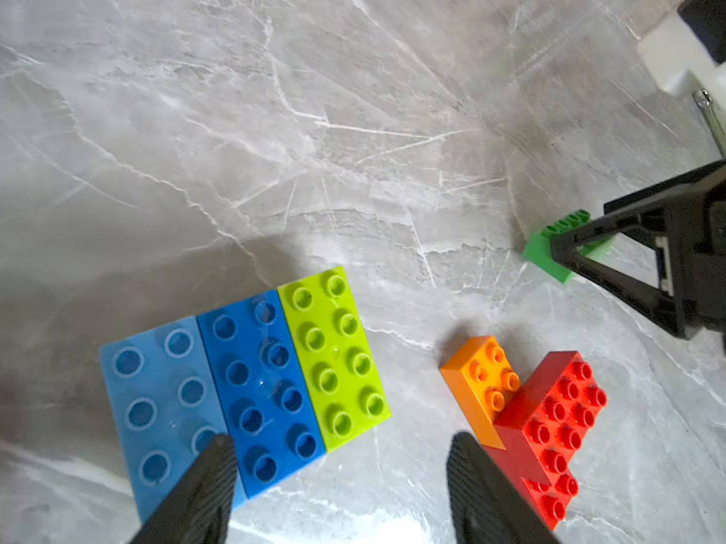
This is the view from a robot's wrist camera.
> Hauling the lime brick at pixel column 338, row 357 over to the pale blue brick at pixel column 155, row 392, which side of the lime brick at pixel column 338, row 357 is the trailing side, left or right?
right
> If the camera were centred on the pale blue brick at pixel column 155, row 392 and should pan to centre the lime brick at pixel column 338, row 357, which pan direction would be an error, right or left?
left
